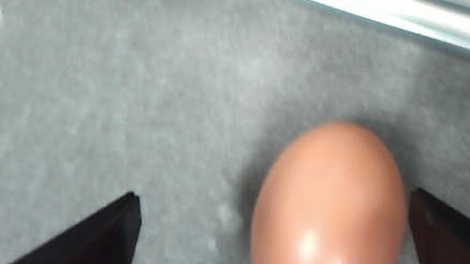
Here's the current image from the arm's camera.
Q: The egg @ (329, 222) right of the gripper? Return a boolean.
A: true
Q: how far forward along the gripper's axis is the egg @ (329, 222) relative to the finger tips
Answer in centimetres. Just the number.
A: 0.6
